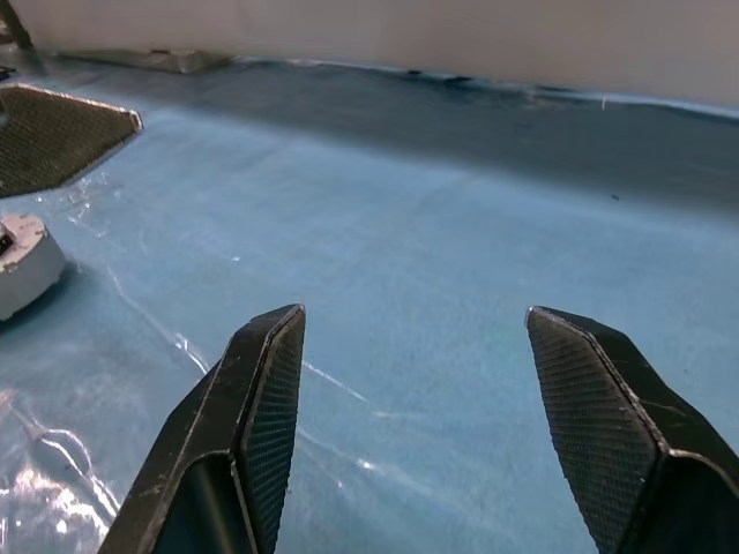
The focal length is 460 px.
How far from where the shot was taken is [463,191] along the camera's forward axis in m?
0.34

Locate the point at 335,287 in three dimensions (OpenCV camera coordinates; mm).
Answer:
(-18, 6, 270)

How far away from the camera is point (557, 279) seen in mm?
254

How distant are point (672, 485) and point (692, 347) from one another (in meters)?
0.18

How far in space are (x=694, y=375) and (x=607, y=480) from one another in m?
0.16

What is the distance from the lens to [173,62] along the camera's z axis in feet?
2.67

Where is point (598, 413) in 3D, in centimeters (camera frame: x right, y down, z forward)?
(3.8, 2.2, 7.3)

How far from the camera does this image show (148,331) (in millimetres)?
256

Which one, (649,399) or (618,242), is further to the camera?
(618,242)

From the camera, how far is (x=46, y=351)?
25.1 cm

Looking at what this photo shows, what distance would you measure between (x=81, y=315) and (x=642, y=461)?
300 mm

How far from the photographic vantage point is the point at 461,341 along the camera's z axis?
227mm

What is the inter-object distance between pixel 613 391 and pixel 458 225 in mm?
247

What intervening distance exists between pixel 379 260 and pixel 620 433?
0.23 metres

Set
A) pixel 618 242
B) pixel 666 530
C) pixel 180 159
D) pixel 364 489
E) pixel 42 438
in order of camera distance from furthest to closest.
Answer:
pixel 180 159
pixel 618 242
pixel 42 438
pixel 364 489
pixel 666 530

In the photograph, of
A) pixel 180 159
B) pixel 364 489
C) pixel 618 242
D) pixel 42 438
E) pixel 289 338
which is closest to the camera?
pixel 289 338

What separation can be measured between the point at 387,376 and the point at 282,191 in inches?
8.60

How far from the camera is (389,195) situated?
352mm

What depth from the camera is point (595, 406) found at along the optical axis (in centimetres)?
7.3

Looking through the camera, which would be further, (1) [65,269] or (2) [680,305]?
(1) [65,269]

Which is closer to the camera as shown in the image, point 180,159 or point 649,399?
point 649,399

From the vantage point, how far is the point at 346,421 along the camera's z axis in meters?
0.20

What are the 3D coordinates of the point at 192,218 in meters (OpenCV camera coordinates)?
(-0.138, -0.048, 0.360)
